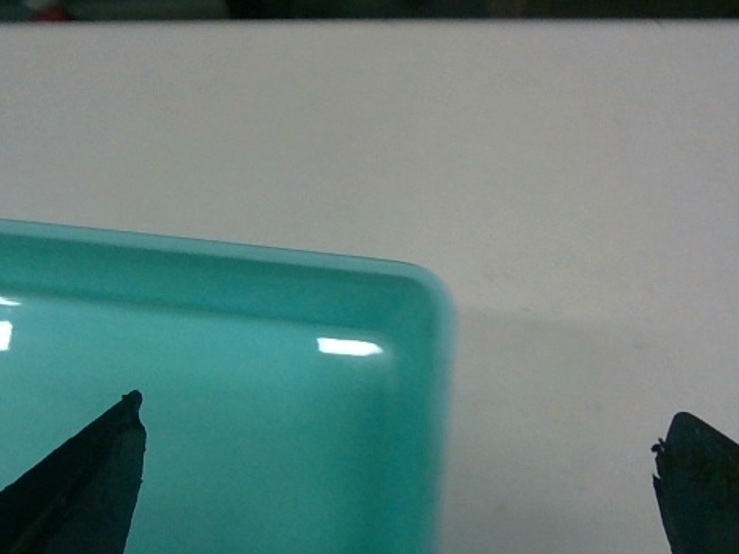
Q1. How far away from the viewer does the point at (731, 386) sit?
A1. Roughly 250 millimeters.

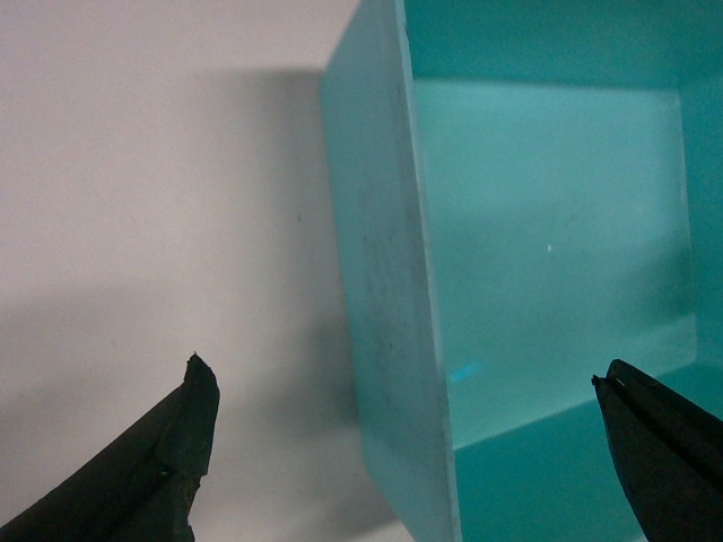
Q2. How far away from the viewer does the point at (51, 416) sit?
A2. Roughly 183 millimeters.

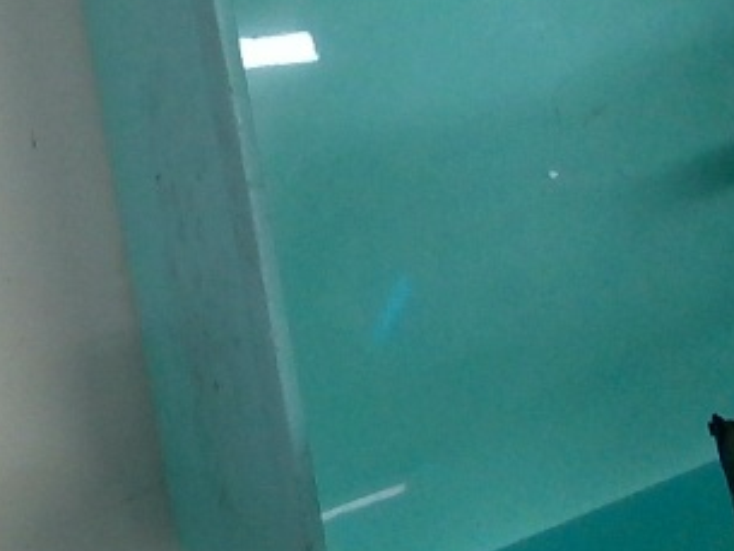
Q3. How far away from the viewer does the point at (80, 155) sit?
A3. Roughly 235 millimeters.

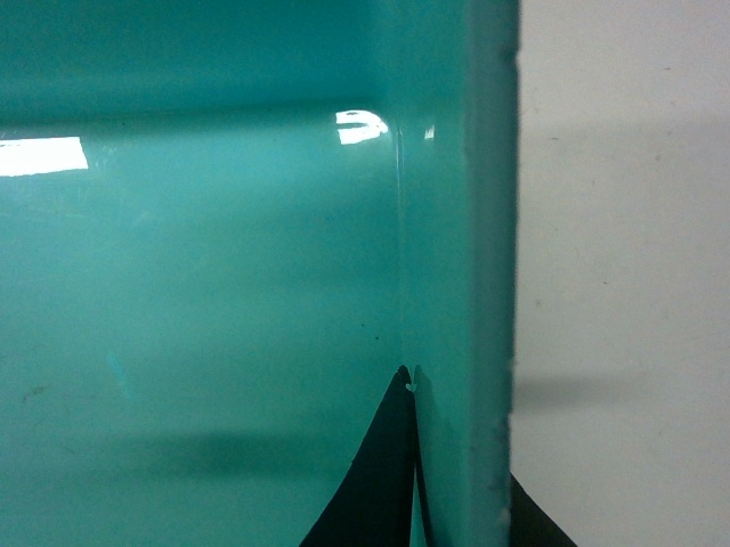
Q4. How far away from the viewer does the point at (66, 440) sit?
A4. Roughly 151 millimeters.

